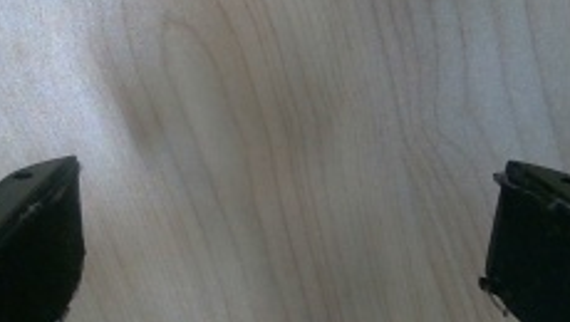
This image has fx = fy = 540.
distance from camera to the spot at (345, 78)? Close to 5.3 inches.
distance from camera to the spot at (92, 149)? Close to 5.2 inches.
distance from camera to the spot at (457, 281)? Close to 6.2 inches.
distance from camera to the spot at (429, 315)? Close to 6.3 inches.
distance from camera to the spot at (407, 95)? Close to 5.4 inches.
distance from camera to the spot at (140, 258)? Close to 5.6 inches.
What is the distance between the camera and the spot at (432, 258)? Around 6.1 inches.
